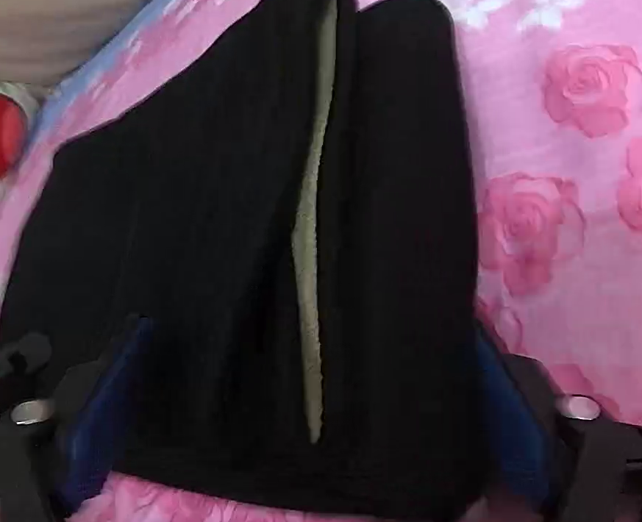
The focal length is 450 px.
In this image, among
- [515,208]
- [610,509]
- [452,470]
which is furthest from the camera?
[515,208]

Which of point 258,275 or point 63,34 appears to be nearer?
point 258,275

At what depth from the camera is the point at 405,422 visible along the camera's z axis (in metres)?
0.101

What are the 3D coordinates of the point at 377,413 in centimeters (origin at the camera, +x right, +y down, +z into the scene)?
(1.3, 3.6, 10.4)

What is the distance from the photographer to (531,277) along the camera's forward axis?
0.113 m

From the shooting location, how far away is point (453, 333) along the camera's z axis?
4.24 inches

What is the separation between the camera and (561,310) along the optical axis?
105mm

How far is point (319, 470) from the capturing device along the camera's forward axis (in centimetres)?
11.1

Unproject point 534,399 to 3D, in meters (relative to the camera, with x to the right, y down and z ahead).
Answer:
(0.041, 0.028, 0.079)

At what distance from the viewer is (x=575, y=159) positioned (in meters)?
0.114

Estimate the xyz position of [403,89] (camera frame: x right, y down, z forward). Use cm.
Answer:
(2.7, -5.5, 13.9)

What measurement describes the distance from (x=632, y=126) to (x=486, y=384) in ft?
0.273

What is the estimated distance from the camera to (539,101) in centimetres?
12.8

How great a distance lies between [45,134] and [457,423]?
752mm

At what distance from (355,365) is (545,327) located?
49mm

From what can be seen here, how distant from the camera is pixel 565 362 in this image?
0.100 m

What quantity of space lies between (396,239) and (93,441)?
8.7 centimetres

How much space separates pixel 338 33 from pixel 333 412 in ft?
0.395

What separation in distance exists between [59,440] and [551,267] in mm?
120

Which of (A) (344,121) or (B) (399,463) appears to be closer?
(B) (399,463)

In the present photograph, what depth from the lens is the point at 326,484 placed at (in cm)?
11.0

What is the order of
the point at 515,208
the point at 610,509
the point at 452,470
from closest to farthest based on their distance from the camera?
the point at 610,509
the point at 452,470
the point at 515,208
